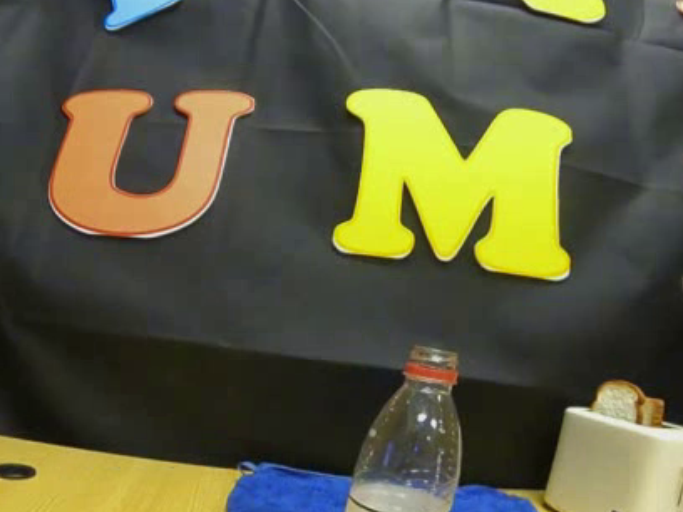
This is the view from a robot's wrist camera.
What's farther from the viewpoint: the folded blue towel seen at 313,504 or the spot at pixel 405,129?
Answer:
the spot at pixel 405,129
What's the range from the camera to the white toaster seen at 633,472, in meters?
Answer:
0.480 meters
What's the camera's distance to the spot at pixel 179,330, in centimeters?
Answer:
65.3 centimeters
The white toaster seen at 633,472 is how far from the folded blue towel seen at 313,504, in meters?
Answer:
0.361 meters
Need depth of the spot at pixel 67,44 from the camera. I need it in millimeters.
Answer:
744 millimeters
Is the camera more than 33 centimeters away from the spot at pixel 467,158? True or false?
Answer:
true
